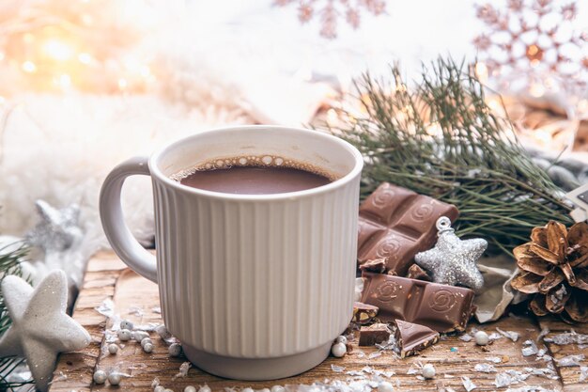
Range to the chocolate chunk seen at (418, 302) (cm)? 51.8
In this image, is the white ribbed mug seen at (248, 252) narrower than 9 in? yes
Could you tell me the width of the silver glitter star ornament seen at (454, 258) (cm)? 2.9
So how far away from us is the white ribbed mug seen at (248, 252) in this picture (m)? 0.451
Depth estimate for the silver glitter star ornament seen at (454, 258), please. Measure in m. 0.527
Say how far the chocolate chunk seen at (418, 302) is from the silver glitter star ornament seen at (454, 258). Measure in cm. 2.7
